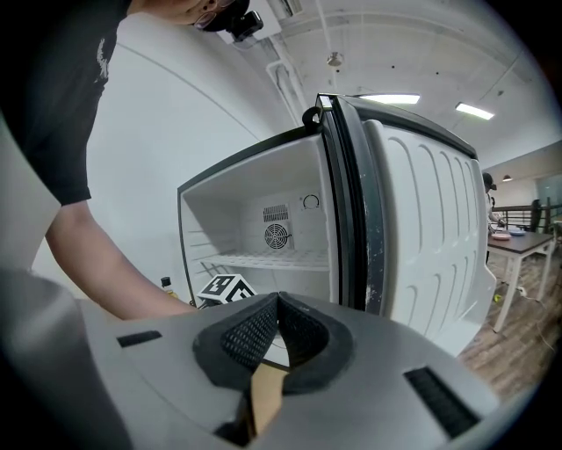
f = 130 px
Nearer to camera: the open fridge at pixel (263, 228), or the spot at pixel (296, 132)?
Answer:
The spot at pixel (296, 132)
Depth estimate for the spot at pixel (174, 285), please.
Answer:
465 mm
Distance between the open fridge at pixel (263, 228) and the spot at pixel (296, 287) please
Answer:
212 mm
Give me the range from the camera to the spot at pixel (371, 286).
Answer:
96 mm
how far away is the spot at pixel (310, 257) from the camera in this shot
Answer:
272 mm
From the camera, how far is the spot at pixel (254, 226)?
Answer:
433 mm
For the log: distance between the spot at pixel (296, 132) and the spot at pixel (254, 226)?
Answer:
321 mm
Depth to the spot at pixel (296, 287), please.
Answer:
389 mm
